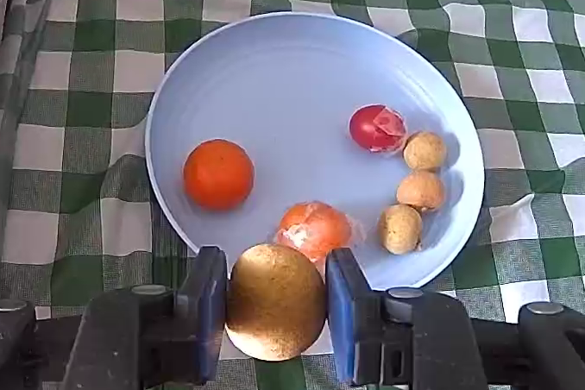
<question>From which side of the photo should a sideways-moving cover start so that the red fruit at (x=374, y=126) stays visible longer than the bright orange mandarin at (x=217, y=172), right or left?</question>
<answer>left</answer>
<question>Trimming the picture from its left side, which would disappear sooner: the red fruit at (x=374, y=126) or the golden-brown fruit at (x=276, y=298)?</question>
<answer>the golden-brown fruit</answer>
<question>If the picture were flipped upside down, would the red fruit at (x=374, y=126) be above the golden-brown fruit at (x=276, y=298)?</question>
<answer>no</answer>
